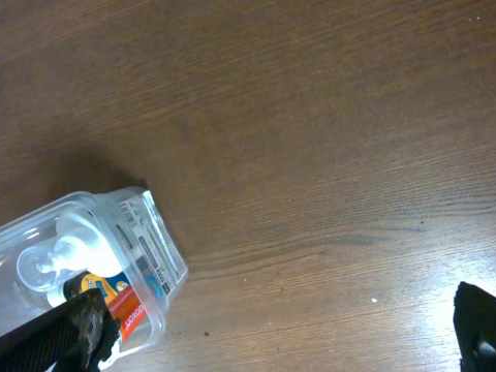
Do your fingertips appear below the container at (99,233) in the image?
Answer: yes
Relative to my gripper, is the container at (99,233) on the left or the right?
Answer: left
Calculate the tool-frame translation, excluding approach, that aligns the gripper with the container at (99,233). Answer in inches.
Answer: left 4.9, then down 2.5
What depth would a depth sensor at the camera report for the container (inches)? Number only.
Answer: 9.7
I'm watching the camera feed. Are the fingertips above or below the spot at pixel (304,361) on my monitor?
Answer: above
